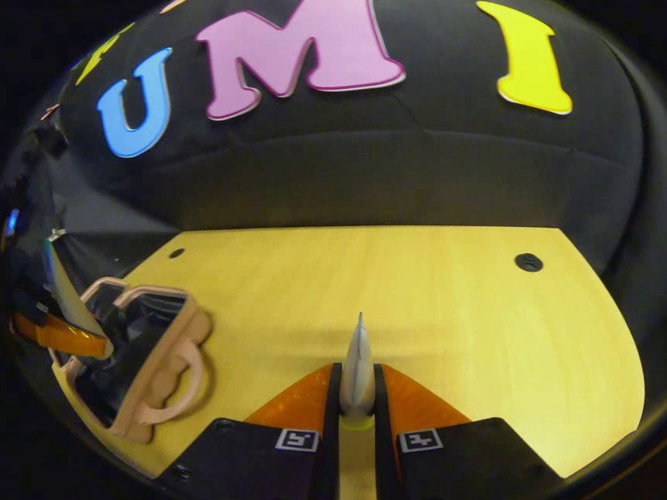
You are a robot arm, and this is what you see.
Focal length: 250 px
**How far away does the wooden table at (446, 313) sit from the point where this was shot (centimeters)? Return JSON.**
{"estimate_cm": 28.8}

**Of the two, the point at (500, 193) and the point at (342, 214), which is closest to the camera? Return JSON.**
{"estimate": "point at (500, 193)"}

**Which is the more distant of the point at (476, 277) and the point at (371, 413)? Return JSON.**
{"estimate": "point at (476, 277)"}

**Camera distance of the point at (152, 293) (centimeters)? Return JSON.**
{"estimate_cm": 36.0}

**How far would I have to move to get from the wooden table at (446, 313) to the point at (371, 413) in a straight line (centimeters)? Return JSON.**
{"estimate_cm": 23.9}

